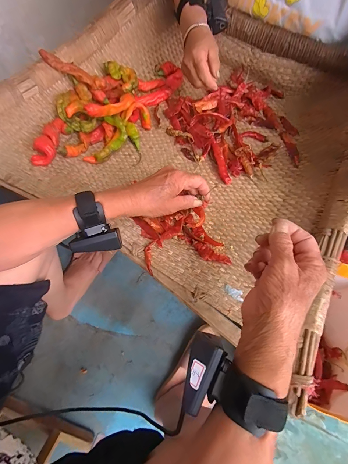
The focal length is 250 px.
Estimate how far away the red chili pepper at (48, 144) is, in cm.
44.9
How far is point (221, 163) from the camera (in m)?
0.478
